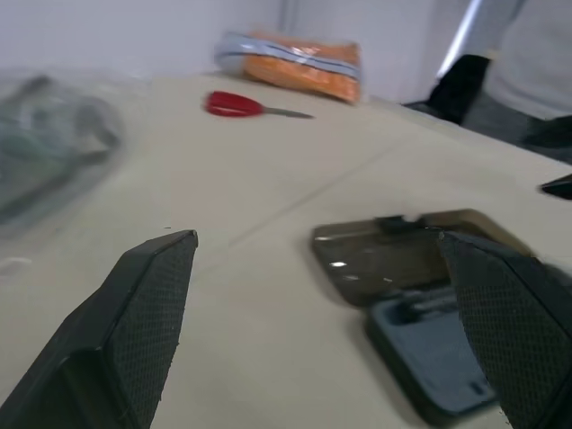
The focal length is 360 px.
is the camera less than 3 centimetres away from the spot at 146,410
True or false?

false

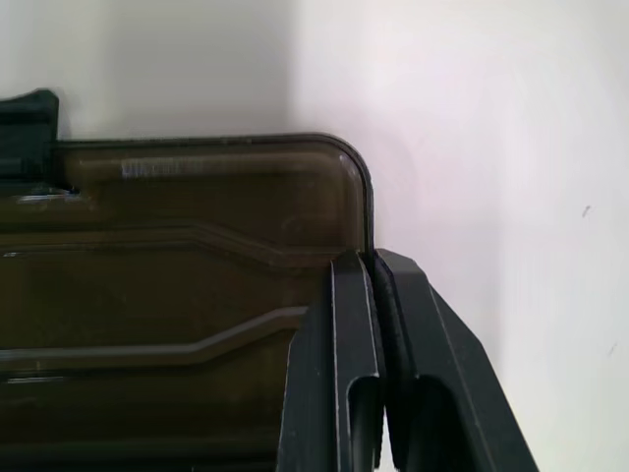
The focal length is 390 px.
is the camera less than 25 centimetres away from the spot at 375,82
True or false?

true

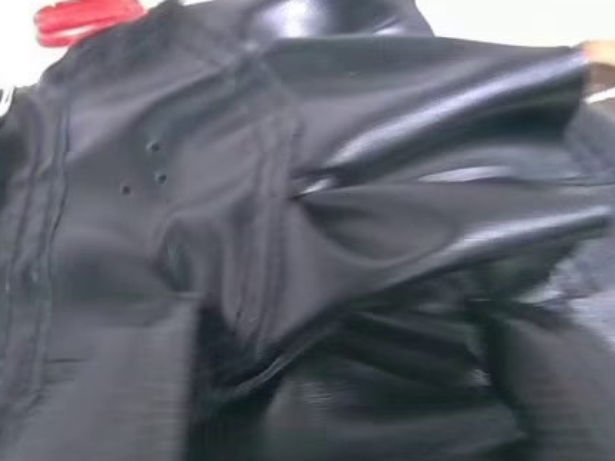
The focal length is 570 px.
is the camera less than 20 centimetres away from the spot at 277,259
True or false?

true

